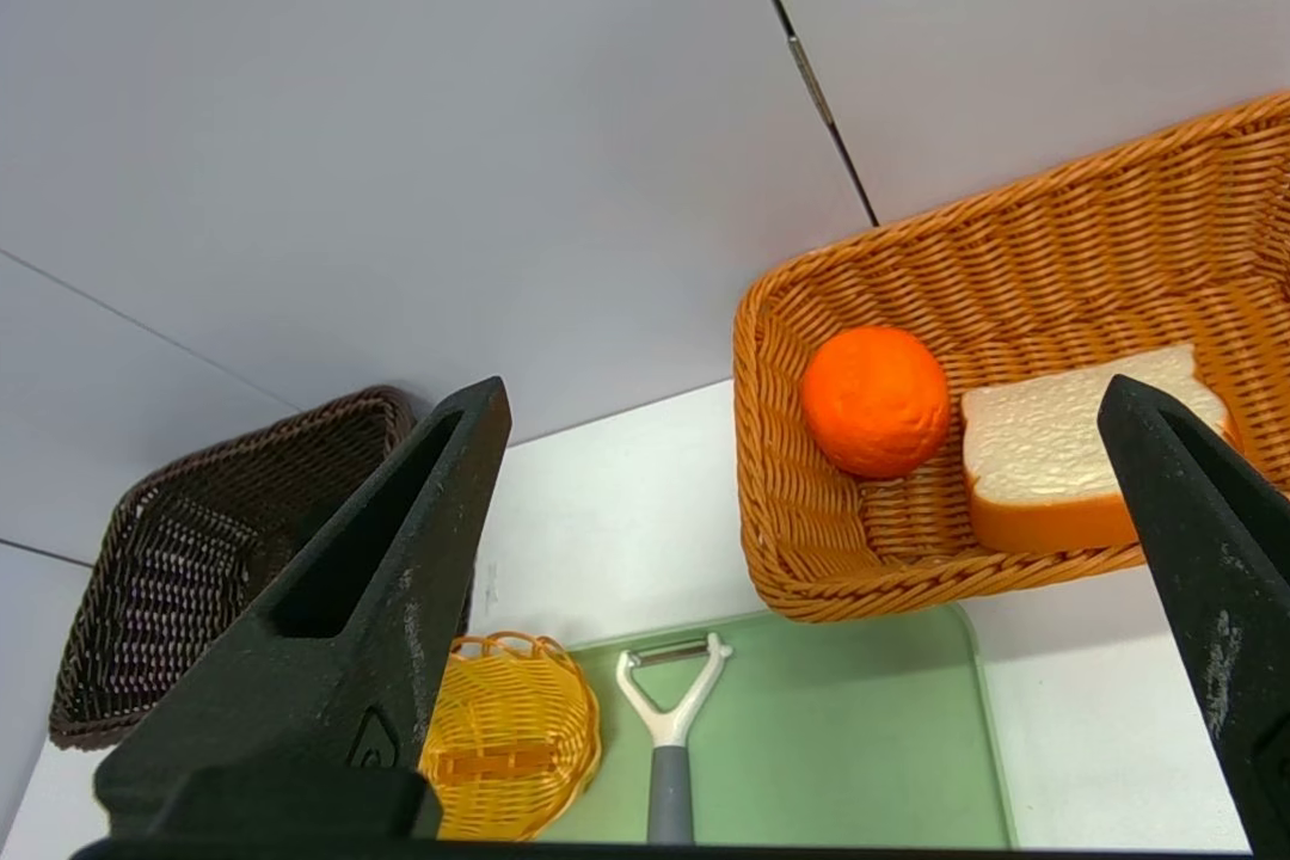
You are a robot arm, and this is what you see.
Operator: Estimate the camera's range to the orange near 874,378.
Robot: The camera is separated from the orange near 874,378 by 370mm.
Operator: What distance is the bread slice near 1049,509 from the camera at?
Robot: In camera coordinates, the bread slice near 1049,509 has a depth of 285mm.
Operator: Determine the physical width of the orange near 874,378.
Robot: From the image, the width of the orange near 874,378 is estimated at 72mm.
